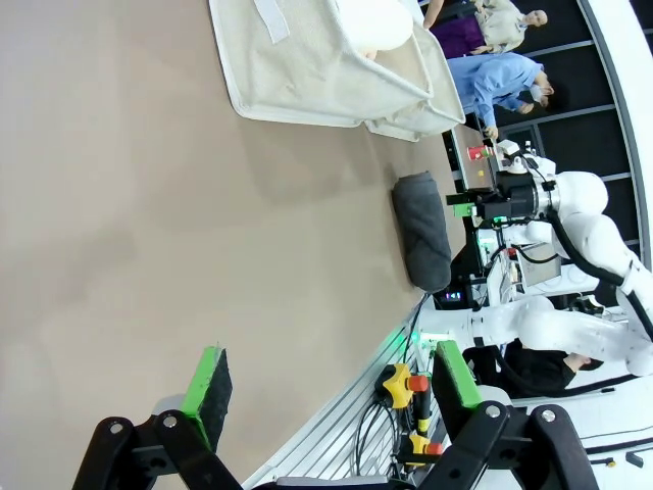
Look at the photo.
The distance from the camera to the grey towel at <421, 230> comes out to 60.6 cm.
The image puts the point at <201, 120> at a depth of 30.6 cm.
In this photo, of the point at <432, 214> and the point at <597, 125>, the one closer to the camera is the point at <432, 214>.
